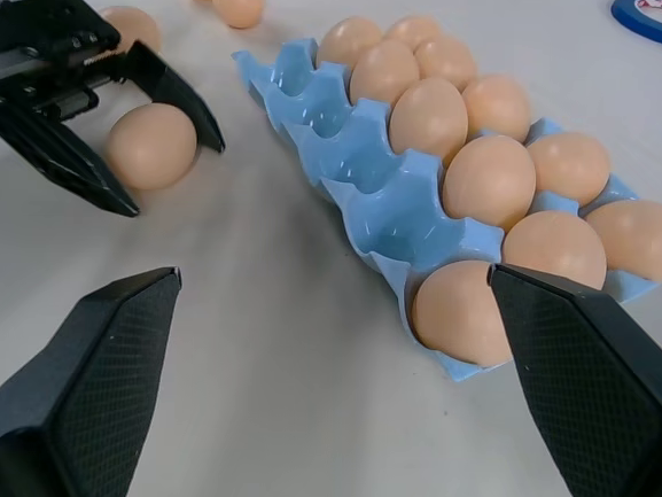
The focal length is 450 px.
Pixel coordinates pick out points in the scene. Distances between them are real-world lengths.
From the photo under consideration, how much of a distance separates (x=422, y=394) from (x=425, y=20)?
244 mm

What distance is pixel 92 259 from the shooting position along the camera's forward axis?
205 mm

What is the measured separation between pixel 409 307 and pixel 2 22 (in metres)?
0.22

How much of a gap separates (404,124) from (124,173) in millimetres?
142

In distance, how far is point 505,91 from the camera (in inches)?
9.71

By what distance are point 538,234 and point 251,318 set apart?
124 mm

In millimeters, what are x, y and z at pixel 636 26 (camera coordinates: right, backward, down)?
(288, -430, -209)

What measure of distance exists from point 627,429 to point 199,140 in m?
0.24

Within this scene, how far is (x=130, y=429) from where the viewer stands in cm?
7.4

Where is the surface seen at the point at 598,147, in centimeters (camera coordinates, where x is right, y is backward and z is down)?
(12.9, -22.1, -4.9)

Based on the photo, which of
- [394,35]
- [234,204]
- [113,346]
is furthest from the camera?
[394,35]

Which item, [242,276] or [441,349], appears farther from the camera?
[242,276]

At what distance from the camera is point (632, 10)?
0.44 metres

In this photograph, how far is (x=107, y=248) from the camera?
0.686ft

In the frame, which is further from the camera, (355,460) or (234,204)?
(234,204)

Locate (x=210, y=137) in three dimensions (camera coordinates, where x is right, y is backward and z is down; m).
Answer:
(-0.067, -0.250, -0.062)

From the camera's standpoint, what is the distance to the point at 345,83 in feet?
0.88

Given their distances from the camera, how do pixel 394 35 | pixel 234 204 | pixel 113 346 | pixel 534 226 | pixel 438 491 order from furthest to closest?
pixel 394 35, pixel 234 204, pixel 534 226, pixel 438 491, pixel 113 346

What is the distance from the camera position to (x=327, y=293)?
0.20 metres

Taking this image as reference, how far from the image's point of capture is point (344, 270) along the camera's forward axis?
21.3 cm

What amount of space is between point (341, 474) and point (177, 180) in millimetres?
166

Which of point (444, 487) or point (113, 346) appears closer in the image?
point (113, 346)

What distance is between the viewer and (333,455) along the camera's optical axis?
16.0 cm
